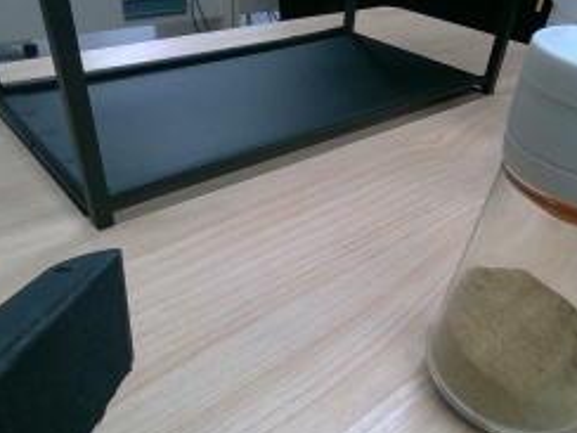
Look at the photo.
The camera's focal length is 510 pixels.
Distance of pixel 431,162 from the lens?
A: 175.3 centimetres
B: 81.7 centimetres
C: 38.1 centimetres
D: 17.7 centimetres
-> C
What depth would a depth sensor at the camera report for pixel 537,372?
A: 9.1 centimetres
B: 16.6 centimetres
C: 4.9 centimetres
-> B
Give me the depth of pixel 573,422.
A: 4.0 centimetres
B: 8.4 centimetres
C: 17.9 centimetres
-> C
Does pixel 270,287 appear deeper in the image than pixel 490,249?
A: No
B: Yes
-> B
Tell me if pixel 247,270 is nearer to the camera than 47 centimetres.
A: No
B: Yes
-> B
